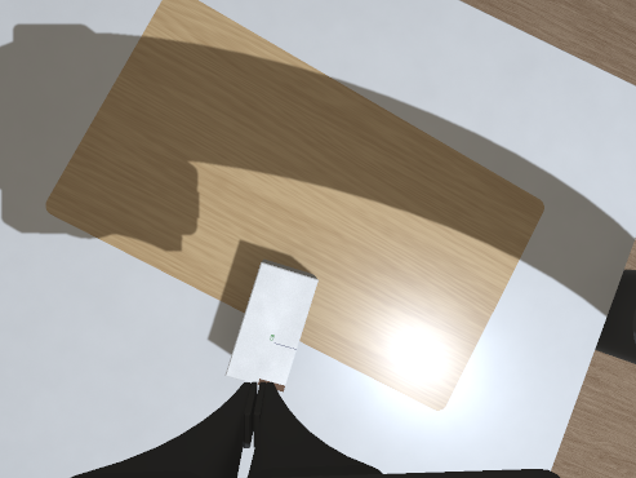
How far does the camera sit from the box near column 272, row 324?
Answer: 0.269 meters
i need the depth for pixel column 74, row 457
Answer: 0.299 meters
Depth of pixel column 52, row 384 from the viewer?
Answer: 0.297 meters
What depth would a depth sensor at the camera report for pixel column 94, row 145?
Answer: 0.300 meters
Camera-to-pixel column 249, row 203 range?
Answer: 0.312 meters
